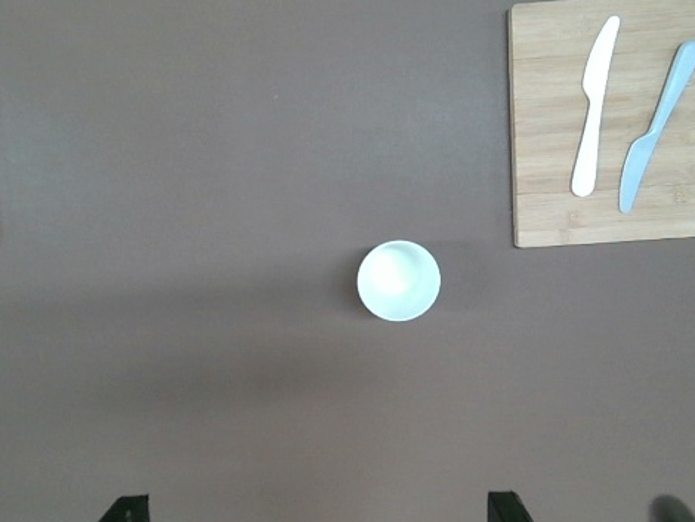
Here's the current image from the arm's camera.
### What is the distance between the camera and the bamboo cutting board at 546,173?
0.581 meters

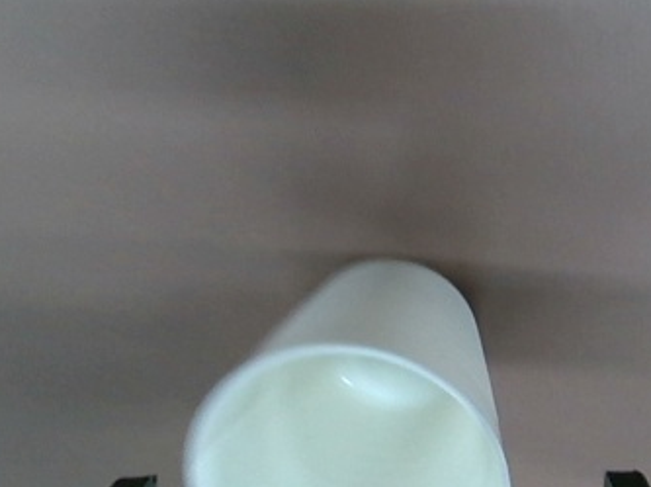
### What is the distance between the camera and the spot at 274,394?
0.219 meters

